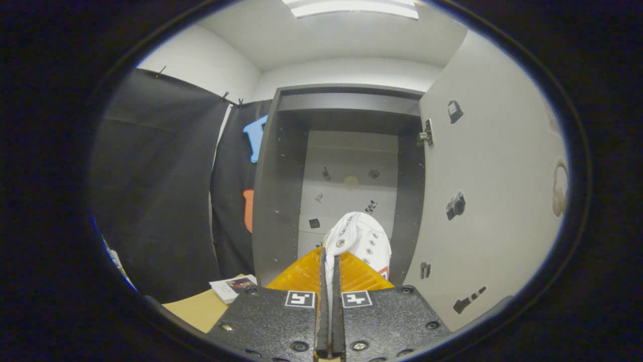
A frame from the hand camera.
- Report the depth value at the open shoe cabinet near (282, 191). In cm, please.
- 41.9 cm
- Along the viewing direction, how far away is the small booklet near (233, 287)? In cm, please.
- 53.3 cm
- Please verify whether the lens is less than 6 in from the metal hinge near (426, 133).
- No
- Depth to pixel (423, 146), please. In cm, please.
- 31.6 cm
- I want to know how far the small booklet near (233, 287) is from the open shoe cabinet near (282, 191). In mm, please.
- 617 mm
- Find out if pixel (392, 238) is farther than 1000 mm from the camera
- No
